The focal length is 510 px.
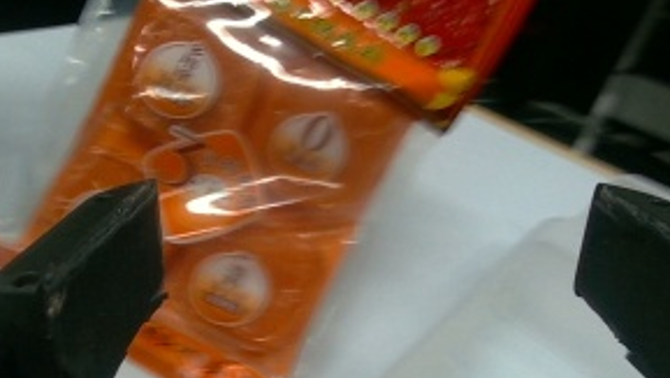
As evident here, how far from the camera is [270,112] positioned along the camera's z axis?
0.227m

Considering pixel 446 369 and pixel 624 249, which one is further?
pixel 446 369

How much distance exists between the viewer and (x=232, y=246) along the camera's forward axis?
9.20 inches

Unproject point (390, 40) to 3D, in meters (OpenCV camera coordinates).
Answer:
(0.024, -0.065, 0.221)

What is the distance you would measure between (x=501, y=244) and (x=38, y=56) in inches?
18.88

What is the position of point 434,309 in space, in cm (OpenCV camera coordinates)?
(6.2, 7.5, 31.4)

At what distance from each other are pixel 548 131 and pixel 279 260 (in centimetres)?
200.4

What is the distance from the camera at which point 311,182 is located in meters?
0.229

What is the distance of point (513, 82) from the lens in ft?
6.743

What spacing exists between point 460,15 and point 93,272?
0.634 feet

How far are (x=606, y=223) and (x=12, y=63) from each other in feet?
1.816

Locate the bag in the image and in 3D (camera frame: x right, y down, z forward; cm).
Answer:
(281,140), at (-2.4, -2.2, 22.8)

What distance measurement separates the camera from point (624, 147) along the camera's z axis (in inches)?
78.67

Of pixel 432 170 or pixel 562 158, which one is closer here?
pixel 432 170

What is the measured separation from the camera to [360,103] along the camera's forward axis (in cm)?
22.3

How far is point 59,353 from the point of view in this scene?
63mm

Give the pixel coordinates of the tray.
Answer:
[525, 369]

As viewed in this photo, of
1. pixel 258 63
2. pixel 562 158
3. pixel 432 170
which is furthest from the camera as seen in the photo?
pixel 562 158

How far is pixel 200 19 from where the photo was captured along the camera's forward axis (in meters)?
0.225
